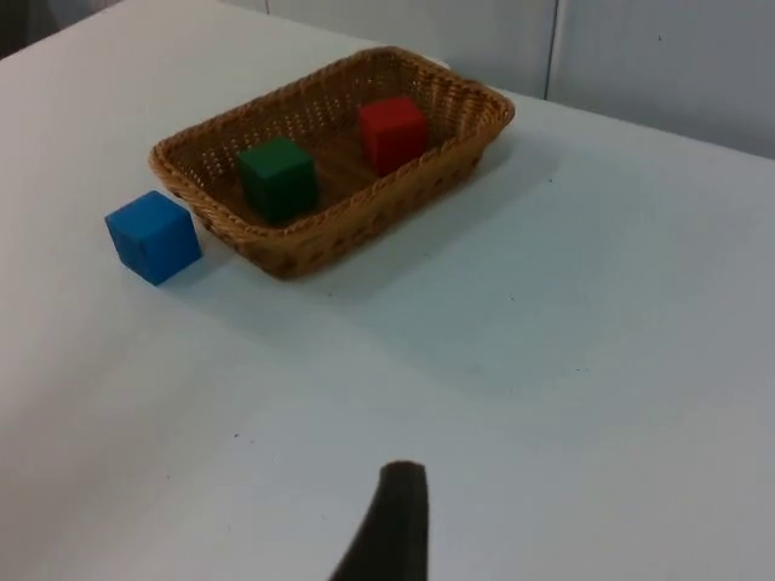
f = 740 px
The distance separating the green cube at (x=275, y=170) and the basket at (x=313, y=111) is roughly 0.138 metres.
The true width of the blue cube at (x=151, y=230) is 0.069 metres.
